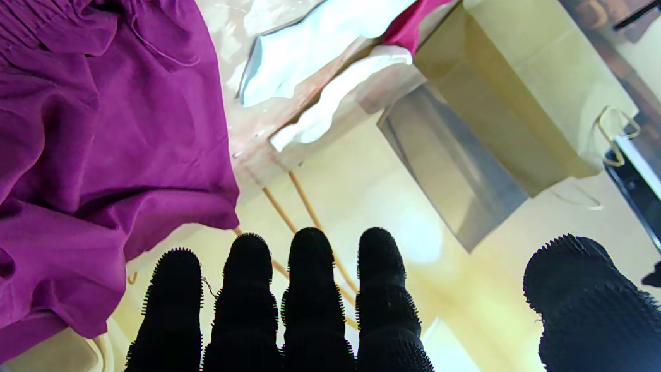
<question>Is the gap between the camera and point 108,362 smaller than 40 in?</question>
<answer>yes</answer>
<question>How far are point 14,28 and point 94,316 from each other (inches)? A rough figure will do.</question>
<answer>approximately 13 in</answer>
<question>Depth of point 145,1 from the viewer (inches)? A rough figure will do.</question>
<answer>approximately 4 in</answer>
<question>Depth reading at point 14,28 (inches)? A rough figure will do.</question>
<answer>approximately 4 in</answer>
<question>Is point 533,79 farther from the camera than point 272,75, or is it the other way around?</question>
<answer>point 533,79</answer>
